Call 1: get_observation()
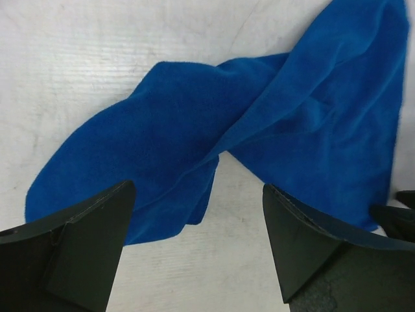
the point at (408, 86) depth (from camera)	28.0 centimetres
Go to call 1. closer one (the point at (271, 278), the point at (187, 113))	the point at (187, 113)
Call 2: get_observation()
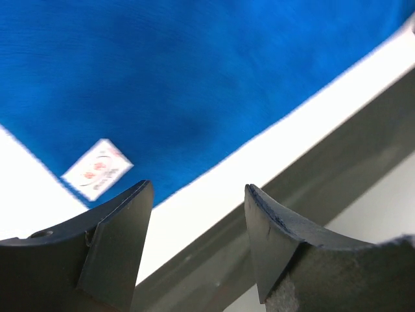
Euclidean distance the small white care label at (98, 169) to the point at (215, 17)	11.9 centimetres
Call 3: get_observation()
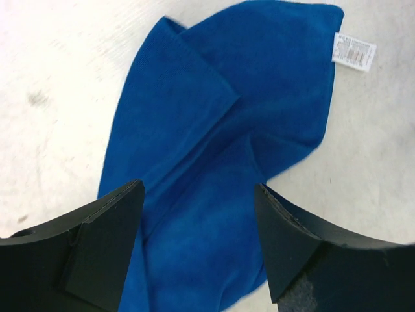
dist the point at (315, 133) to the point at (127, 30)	20.2 centimetres
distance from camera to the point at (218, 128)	24.0 centimetres
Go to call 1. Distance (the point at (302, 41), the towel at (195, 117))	12.4 centimetres
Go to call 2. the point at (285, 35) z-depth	17.5 centimetres
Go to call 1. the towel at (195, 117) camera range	22.8 centimetres
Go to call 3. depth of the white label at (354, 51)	23.3 centimetres
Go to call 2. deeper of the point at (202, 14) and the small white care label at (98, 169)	the small white care label at (98, 169)
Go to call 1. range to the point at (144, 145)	22.4 centimetres
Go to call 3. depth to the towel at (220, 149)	24.4 centimetres
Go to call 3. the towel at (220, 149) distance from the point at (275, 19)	12.7 centimetres
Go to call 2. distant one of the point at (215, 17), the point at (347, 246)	the point at (215, 17)
